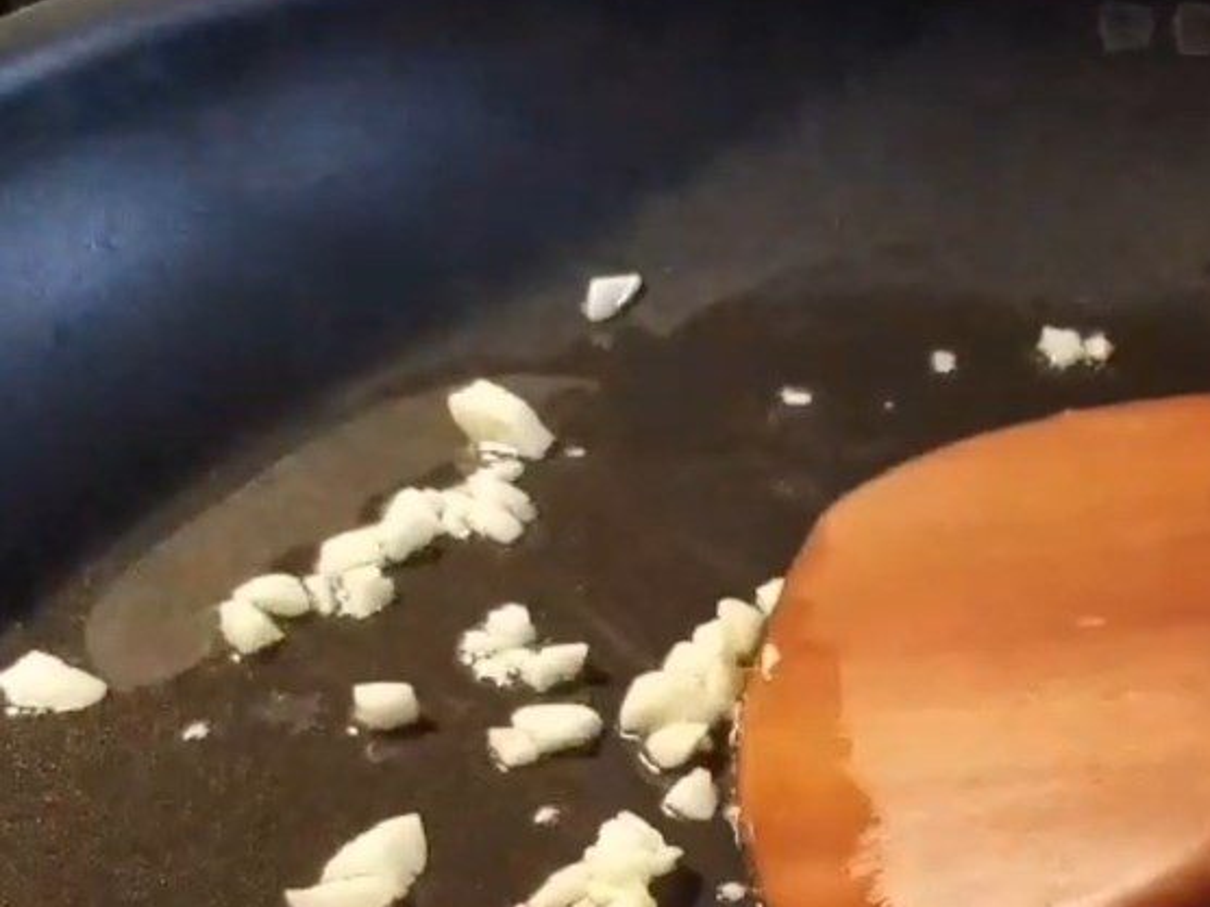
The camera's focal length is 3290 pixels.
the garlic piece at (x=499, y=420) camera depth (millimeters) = 378
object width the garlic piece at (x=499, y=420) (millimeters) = 7
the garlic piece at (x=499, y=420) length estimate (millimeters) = 13
